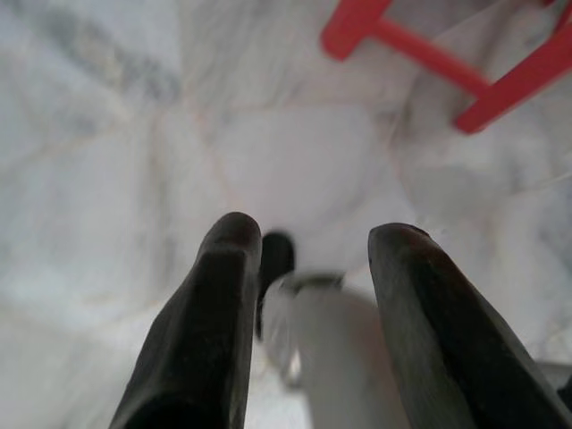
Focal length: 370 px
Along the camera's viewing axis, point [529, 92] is 50cm out.
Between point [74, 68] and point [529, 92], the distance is 71cm.
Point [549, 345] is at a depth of 69cm.
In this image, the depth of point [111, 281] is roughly 62cm.
